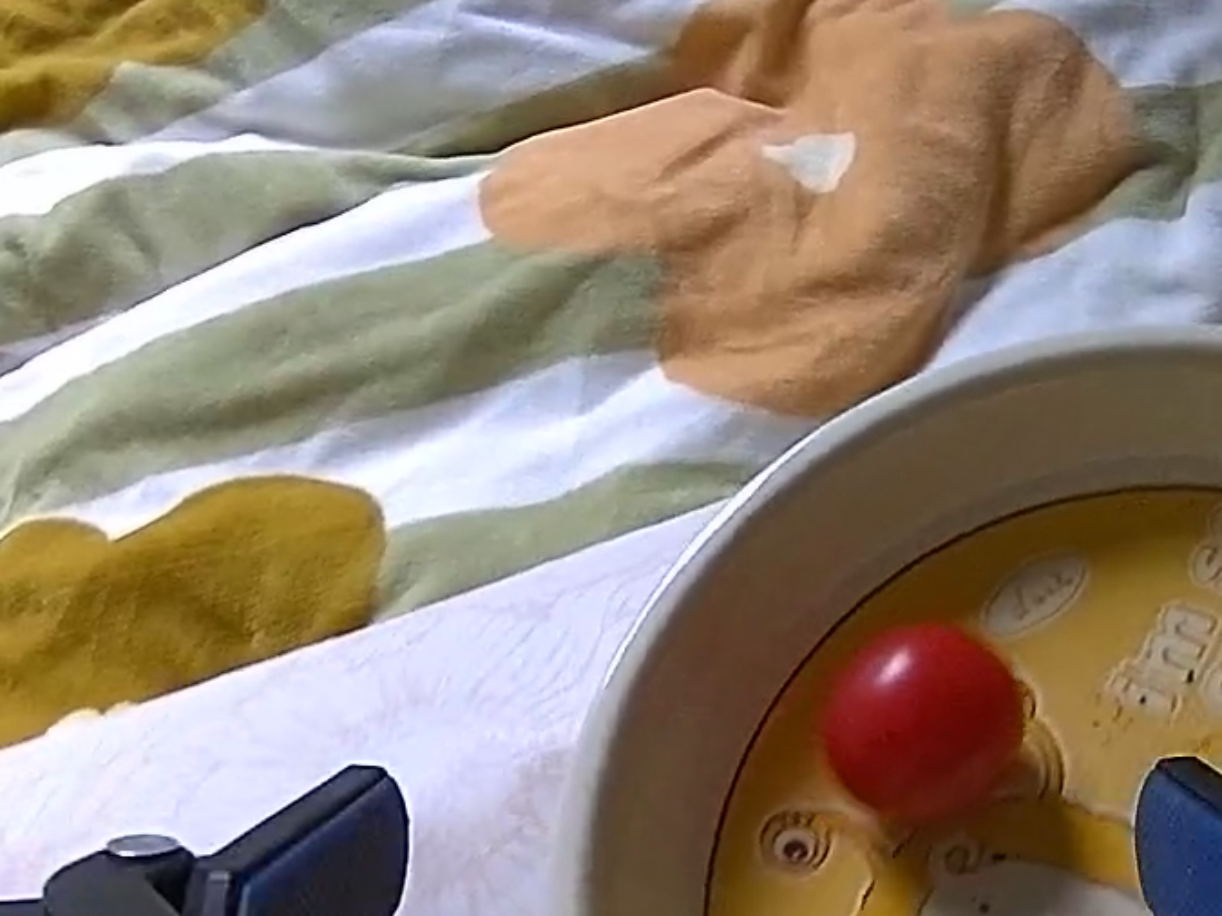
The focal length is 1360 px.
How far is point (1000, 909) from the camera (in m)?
0.211
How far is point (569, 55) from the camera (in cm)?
62.5
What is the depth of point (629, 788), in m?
0.206
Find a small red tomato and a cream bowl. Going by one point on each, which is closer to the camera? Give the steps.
Small red tomato: pixel (924, 719), depth ~ 20.8 cm
Cream bowl: pixel (1188, 381), depth ~ 23.8 cm
Depths: 20.8 < 23.8
Answer: small red tomato
